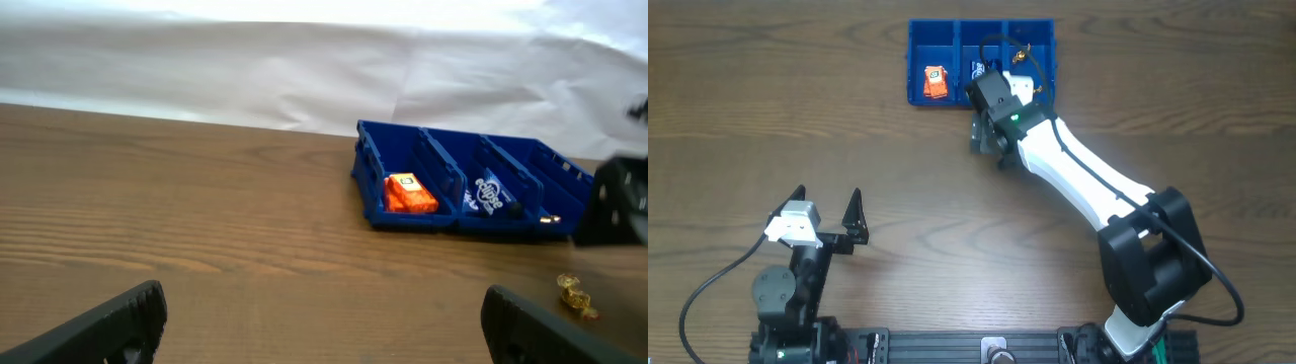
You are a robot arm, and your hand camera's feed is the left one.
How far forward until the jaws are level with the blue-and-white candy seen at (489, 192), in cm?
31.2 centimetres or so.
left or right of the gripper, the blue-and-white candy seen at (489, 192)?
The answer is right.
